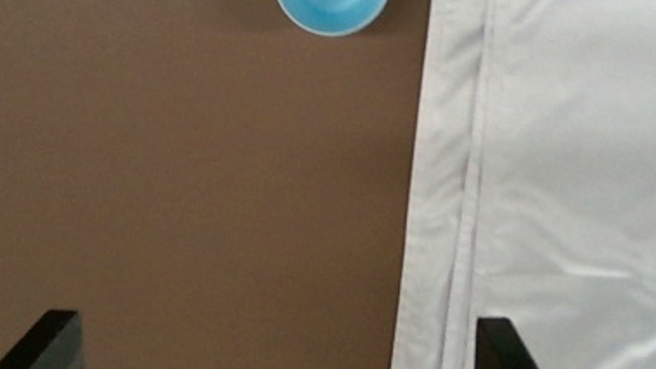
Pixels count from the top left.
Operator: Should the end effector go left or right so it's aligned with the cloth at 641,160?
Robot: right
